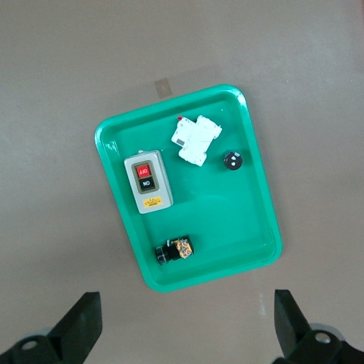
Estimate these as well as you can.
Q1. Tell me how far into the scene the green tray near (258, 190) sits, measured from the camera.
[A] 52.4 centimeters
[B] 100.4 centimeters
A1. A

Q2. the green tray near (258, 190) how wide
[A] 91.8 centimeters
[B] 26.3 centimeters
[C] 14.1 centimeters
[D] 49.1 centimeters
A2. B

